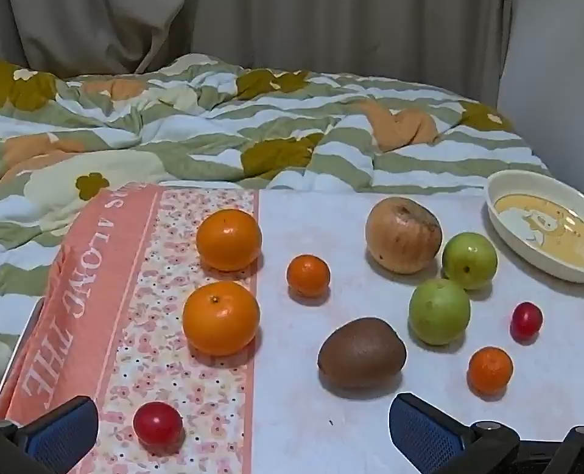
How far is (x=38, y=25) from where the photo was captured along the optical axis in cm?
120.5

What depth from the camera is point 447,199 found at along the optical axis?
536mm

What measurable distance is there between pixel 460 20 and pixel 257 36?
734 millimetres

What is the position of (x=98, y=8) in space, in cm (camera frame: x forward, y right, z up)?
(124.6, -59.5, 76.4)

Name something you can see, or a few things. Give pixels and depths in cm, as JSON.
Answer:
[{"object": "green striped flowered quilt", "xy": [183, 128], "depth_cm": 100.8}, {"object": "brownish apple", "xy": [404, 236], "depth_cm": 38.6}, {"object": "kiwi", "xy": [361, 353], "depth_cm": 30.5}]

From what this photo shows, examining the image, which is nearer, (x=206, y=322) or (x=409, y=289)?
(x=206, y=322)

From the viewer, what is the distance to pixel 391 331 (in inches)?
12.60

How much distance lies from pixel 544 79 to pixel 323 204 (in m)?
1.12

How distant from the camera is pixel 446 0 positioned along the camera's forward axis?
4.627 ft

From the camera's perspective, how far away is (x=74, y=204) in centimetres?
78.6

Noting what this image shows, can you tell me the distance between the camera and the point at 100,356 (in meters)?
0.32

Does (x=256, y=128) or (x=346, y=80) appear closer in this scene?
(x=256, y=128)

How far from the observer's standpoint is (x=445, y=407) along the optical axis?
0.31 m

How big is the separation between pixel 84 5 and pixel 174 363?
4.429 feet

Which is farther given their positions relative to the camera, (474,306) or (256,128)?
(256,128)

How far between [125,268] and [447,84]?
61.57 inches

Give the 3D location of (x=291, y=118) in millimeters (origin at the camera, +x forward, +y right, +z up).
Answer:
(1085, 2, 288)

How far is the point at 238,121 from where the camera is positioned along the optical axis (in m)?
1.09
